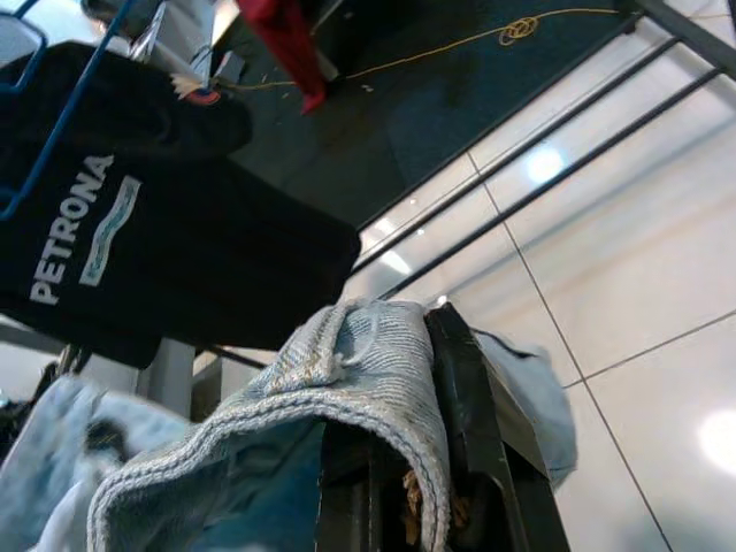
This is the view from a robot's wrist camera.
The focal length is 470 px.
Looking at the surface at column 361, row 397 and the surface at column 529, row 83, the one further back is the surface at column 529, row 83.
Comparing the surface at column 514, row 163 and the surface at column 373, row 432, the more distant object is the surface at column 514, row 163.
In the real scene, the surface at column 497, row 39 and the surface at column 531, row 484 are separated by 50 inches, point to point.
